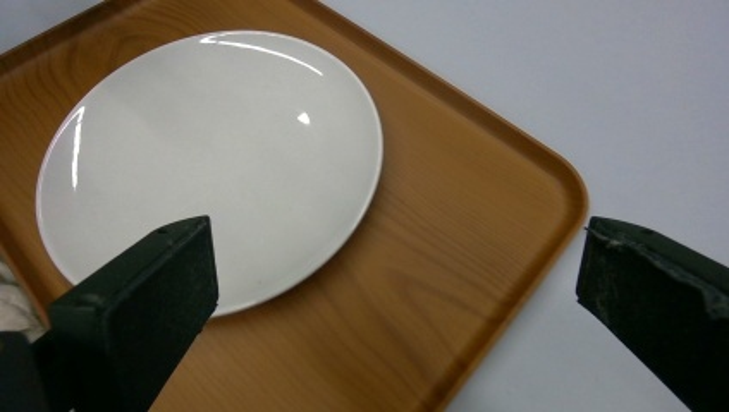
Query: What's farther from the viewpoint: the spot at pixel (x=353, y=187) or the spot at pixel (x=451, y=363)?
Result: The spot at pixel (x=353, y=187).
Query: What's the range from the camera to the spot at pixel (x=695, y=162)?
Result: 0.238 m.
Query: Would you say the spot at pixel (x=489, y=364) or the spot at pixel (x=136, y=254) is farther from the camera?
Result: The spot at pixel (x=489, y=364).
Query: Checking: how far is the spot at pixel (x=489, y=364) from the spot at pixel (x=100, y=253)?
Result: 0.219 m.
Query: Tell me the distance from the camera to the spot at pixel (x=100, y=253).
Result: 0.209 m.
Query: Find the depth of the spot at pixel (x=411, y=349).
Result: 0.188 m.
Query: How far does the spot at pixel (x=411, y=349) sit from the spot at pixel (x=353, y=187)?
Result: 0.095 m.
